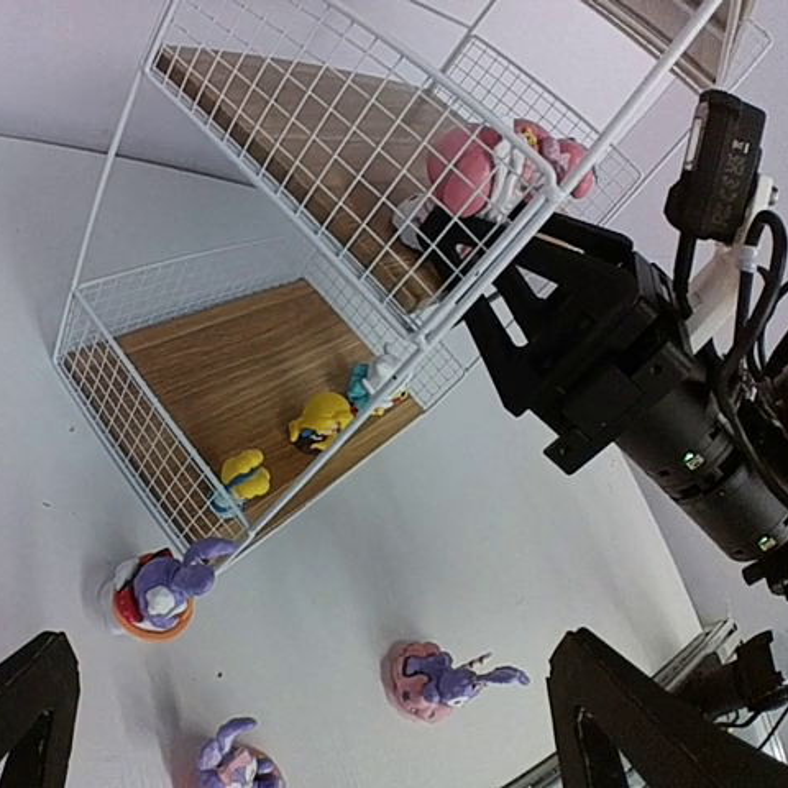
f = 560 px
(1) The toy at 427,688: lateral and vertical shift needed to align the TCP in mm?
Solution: 76mm right; 247mm down
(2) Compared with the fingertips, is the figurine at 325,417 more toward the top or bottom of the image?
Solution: top
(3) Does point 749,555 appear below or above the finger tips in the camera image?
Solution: above
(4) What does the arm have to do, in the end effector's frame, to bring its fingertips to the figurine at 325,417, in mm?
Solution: 6mm right; 111mm down; 303mm forward
